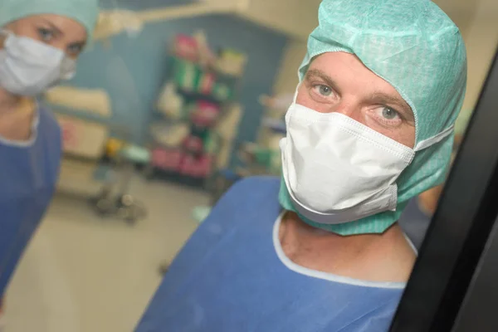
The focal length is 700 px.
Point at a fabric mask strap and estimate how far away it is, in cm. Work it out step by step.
Pixel: (434, 139)
Edge pixels: (414, 149), (454, 126)
Apparent size = √((454 − 414)² + (149 − 126)²) = 46 px
Real size ≈ 5.9 cm
Depth = focal length × real size / apparent size = 700 × 5.9 / 46 = 89.8 cm
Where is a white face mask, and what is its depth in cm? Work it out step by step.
Pixel: (342, 166)
Edge pixels: (282, 153), (397, 178)
Apparent size = √((397 − 282)² + (178 − 153)²) = 118 px
Real size ≈ 14.7 cm
Depth = focal length × real size / apparent size = 700 × 14.7 / 118 = 87.2 cm
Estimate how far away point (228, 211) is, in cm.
116.5
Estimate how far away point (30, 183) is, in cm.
133.2
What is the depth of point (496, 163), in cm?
76.0
